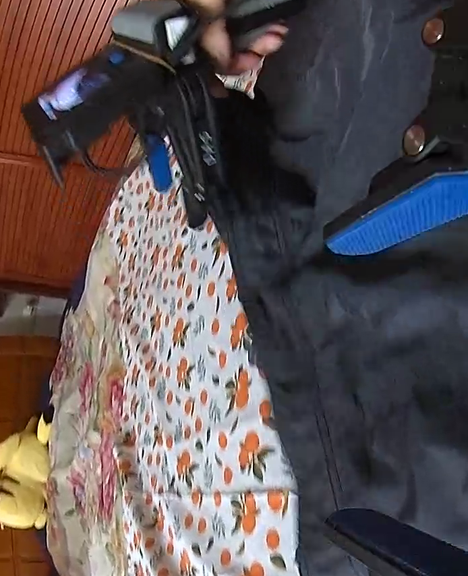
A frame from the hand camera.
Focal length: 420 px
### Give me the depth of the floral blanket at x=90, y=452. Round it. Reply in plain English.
Measured from the camera, the floral blanket at x=90, y=452 is 1.01 m away.

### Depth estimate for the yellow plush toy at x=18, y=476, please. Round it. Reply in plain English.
Seen from the camera, the yellow plush toy at x=18, y=476 lies at a depth of 1.28 m.

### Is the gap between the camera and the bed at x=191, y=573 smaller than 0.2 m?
no

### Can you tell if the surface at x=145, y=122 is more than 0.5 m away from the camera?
no

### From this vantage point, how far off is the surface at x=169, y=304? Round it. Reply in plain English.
Along the camera's viewing axis, the surface at x=169, y=304 is 0.66 m out.

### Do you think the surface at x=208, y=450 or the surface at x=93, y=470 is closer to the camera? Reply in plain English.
Looking at the surface at x=208, y=450 and the surface at x=93, y=470, the camera sits closer to the surface at x=208, y=450.

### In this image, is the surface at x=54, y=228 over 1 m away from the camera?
yes

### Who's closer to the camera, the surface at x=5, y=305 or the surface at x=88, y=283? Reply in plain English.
Comparing how far the surface at x=5, y=305 and the surface at x=88, y=283 are from the camera, the nearer is the surface at x=88, y=283.

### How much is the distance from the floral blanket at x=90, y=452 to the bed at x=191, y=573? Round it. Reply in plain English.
The 3D distance between the floral blanket at x=90, y=452 and the bed at x=191, y=573 comes to 0.69 m.

